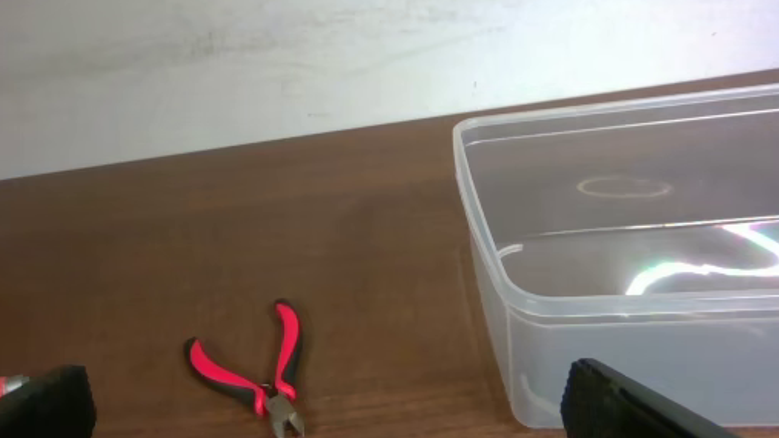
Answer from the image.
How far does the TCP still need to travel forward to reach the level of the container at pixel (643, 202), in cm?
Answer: 26
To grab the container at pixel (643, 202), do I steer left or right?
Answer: right
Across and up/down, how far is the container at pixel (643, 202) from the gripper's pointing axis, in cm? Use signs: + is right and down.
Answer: (23, 8)
